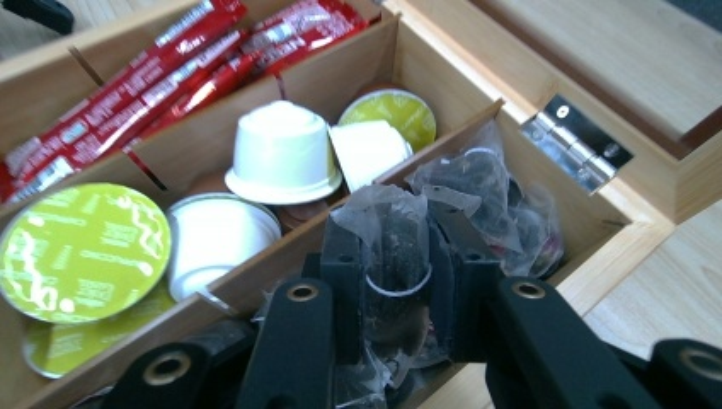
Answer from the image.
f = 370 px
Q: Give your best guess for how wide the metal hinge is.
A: I'd say 2.0 centimetres.
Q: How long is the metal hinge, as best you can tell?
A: Estimated 3.8 centimetres.
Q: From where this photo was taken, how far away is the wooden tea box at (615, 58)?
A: It's roughly 27.4 centimetres from the lens.
